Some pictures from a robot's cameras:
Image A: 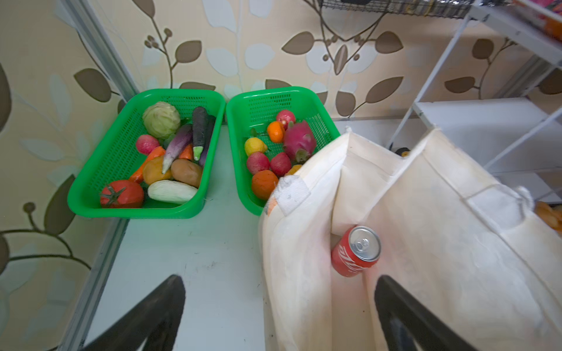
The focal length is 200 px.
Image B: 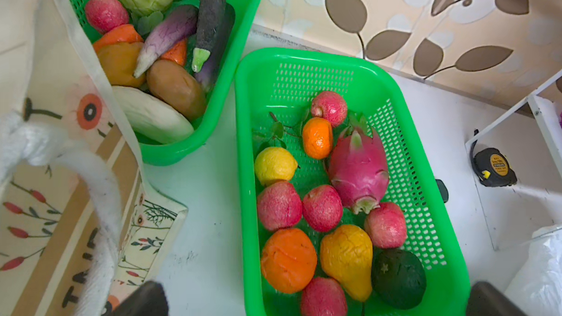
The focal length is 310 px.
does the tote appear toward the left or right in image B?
Left
